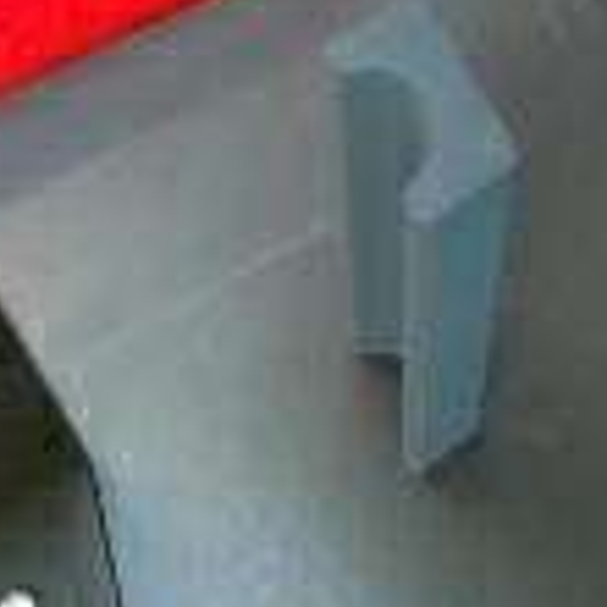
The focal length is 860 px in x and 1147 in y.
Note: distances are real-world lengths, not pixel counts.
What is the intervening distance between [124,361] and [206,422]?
30 mm

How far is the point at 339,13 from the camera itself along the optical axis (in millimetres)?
310

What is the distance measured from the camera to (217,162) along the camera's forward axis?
11.44 inches

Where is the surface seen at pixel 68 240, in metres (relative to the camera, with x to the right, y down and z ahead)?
(-0.073, -0.016, 0.285)

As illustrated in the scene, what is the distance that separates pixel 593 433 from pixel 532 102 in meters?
0.09

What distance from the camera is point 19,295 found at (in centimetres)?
27.9

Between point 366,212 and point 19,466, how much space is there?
0.10m

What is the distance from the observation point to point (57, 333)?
27.3cm

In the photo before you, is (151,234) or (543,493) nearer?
(543,493)

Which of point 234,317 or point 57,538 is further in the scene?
point 234,317

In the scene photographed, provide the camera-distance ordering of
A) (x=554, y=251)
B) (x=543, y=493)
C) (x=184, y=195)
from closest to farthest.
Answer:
(x=543, y=493) → (x=554, y=251) → (x=184, y=195)

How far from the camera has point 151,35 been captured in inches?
12.33

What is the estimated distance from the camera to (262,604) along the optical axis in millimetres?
239

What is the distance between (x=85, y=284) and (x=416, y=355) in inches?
4.84

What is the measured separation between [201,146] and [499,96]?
102 millimetres

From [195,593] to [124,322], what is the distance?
2.60 inches

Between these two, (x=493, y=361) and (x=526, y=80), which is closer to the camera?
(x=493, y=361)

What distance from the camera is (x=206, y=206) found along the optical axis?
284mm

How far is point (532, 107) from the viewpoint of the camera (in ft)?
0.94

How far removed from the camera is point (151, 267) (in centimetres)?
27.8

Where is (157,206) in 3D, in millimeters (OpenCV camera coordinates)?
(-46, -24, 286)

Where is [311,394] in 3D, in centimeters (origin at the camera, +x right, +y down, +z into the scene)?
(0.3, 1.9, 25.8)

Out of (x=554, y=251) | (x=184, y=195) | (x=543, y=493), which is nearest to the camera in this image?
(x=543, y=493)
